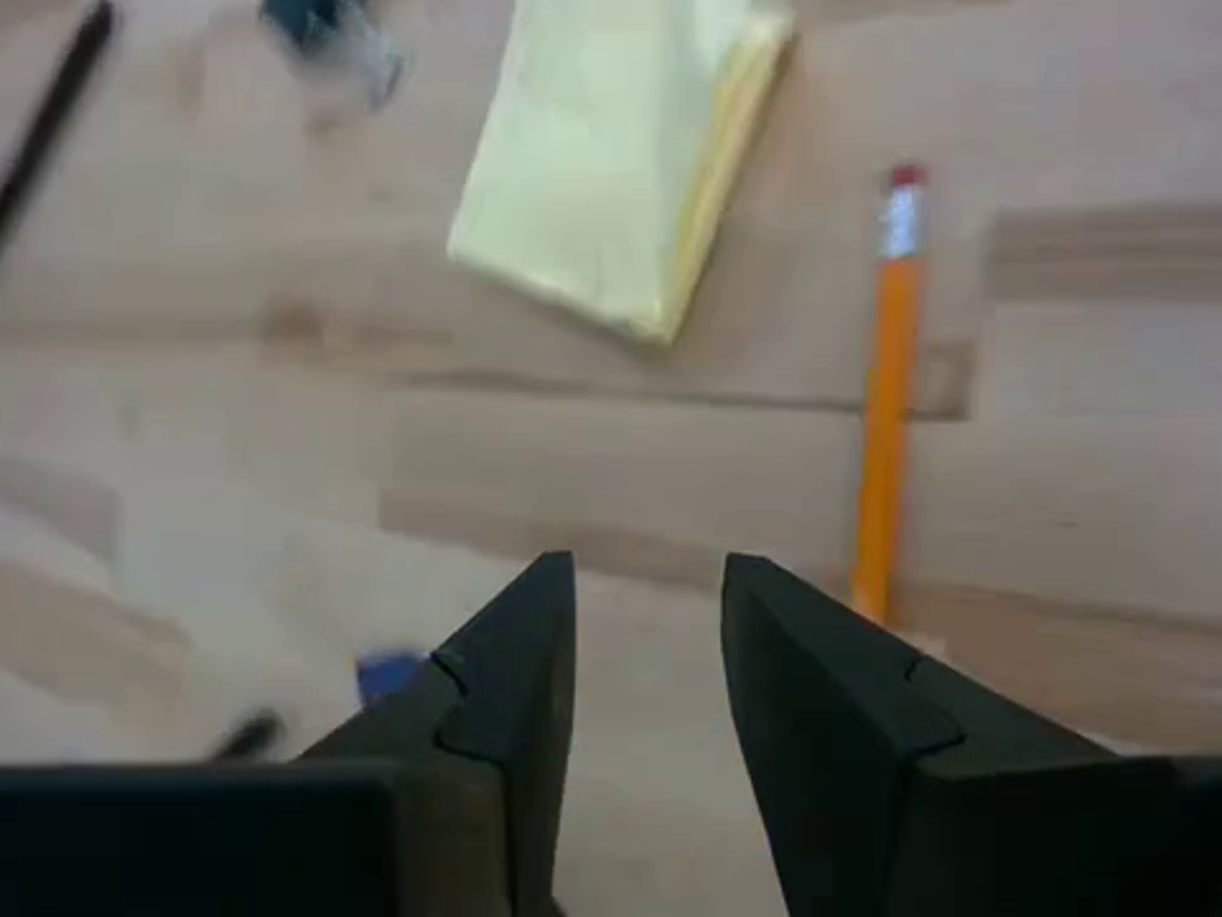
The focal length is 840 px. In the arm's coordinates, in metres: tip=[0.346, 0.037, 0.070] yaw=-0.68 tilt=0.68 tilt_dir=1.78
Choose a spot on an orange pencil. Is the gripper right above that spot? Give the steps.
Orange pencil: pixel (887, 383)
Where the gripper would land: (835, 557)
Error right in the picture ≈ 0.012 m
Error up in the picture ≈ 0.036 m
Picture right, in the arm's axes = (cos(yaw), sin(yaw)) = (cos(-0.68), sin(-0.68)) = (0.778, -0.629)
Picture up, in the arm's axes = (-sin(yaw), cos(yaw)) = (0.629, 0.778)
Move = error right * picture right + error up * picture up = 0.012 * (0.778, -0.629) + 0.036 * (0.629, 0.778) = (0.032, 0.020) m
New position = tip + move = (0.346, 0.037) + (0.032, 0.020) = (0.378, 0.057) m
Length of the move = sqrt(0.032^2 + 0.020^2) = 0.038 m
Lined up (within 0.02 m)? 0.038 >= 0.02, so no
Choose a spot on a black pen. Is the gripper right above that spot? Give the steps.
Black pen: pixel (36, 138)
Where the gripper would land: (835, 557)
Error right in the picture ≈ -0.329 m
Error up in the picture ≈ 0.161 m
Picture right, in the arm's axes = (cos(yaw), sin(yaw)) = (cos(-0.68), sin(-0.68)) = (0.778, -0.629)
Picture up, in the arm's axes = (-sin(yaw), cos(yaw)) = (0.629, 0.778)
Move = error right * picture right + error up * picture up = -0.329 * (0.778, -0.629) + 0.161 * (0.629, 0.778) = (-0.155, 0.332) m
New position = tip + move = (0.346, 0.037) + (-0.155, 0.332) = (0.191, 0.369) m
Length of the move = sqrt((-0.155)^2 + 0.332^2) = 0.366 m
Lined up (within 0.02 m)? 0.366 >= 0.02, so no
